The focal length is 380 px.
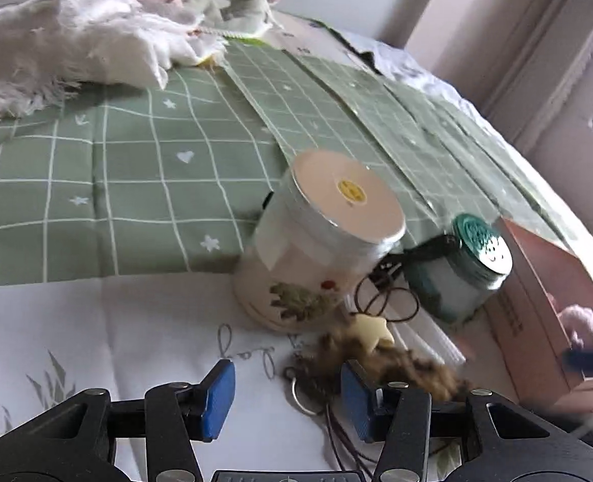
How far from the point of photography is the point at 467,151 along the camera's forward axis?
0.690m

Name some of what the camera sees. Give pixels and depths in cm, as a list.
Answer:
- green-lidded jar (464, 267): 27.6 cm
- white lidded canister (321, 241): 19.2 cm
- cream star (370, 335): 22.5 cm
- brown furry keychain toy (408, 368): 21.1 cm
- grey plush (250, 2): 71.5 cm
- green checked cover (83, 170): 26.5 cm

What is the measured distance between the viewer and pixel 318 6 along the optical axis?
1305mm

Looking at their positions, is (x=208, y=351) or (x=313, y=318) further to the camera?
(x=313, y=318)

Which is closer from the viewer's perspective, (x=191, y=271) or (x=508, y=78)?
(x=191, y=271)

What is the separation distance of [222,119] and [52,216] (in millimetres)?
221

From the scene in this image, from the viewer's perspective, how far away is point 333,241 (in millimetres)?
190

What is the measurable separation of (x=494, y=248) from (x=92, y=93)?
40.4cm

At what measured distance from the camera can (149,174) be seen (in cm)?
29.2

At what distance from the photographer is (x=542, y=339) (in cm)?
27.3

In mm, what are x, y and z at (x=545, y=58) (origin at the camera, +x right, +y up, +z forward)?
(1275, 971, 1473)

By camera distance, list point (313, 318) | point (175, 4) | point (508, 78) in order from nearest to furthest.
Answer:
point (313, 318), point (175, 4), point (508, 78)

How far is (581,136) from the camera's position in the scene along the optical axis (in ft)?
4.758

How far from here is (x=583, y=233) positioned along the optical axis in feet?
2.550

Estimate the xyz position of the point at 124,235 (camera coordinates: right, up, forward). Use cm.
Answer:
(-11.7, 0.6, 24.0)

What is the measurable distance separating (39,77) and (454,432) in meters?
0.417

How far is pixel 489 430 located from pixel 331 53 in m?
0.887

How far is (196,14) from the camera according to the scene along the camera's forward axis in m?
0.557
